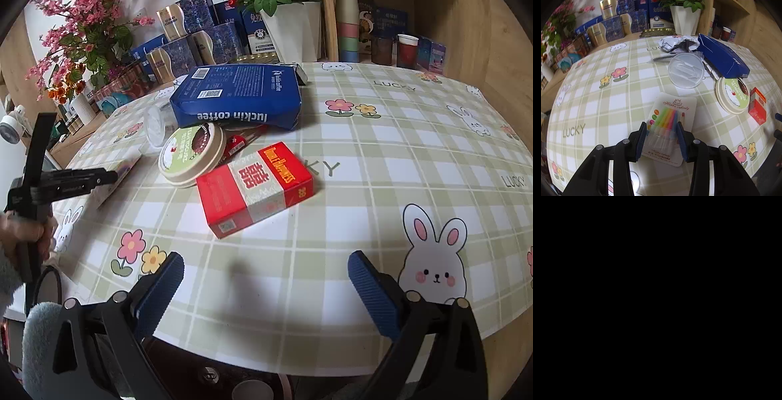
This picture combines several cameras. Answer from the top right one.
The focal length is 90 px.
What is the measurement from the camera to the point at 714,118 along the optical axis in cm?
13.8

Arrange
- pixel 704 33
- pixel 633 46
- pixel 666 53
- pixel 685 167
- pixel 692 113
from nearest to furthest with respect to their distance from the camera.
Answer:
pixel 685 167
pixel 692 113
pixel 666 53
pixel 633 46
pixel 704 33

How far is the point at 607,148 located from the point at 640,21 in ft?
2.169

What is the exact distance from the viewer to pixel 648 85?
0.585 ft

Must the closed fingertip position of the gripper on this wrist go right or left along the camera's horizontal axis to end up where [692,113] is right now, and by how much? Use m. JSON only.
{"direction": "right", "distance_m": 0.051}

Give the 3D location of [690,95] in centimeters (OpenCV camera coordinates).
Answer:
(5.5, -0.8, 16.4)

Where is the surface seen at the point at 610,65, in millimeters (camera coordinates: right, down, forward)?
(-148, -102, 229)

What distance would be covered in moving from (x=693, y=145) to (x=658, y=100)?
0.103 metres

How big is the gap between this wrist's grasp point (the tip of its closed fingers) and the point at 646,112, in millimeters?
32

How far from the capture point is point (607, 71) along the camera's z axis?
213 mm

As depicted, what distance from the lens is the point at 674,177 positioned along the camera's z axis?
92 millimetres

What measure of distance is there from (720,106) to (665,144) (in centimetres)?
12.1

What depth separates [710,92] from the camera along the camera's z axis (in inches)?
6.61

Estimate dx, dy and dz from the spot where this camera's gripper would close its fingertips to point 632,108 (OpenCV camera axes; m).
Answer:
(-0.047, -0.022, 0.022)

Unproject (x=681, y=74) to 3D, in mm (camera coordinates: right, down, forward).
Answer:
(37, -46, 159)

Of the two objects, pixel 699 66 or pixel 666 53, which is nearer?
pixel 699 66

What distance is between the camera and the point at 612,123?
13.7 centimetres

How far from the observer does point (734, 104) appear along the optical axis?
12.7 cm

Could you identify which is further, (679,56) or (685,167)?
(679,56)

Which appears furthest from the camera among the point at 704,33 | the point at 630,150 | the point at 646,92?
the point at 704,33

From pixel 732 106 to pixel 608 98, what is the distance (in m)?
0.233

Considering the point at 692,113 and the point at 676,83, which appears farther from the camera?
the point at 676,83

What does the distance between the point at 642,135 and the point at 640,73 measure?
5.84 inches

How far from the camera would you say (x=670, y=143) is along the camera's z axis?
114 mm

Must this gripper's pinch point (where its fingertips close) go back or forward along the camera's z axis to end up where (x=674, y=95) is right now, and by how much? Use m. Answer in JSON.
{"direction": "forward", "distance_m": 0.034}

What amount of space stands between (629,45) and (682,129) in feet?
1.148

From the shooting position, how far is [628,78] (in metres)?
0.192
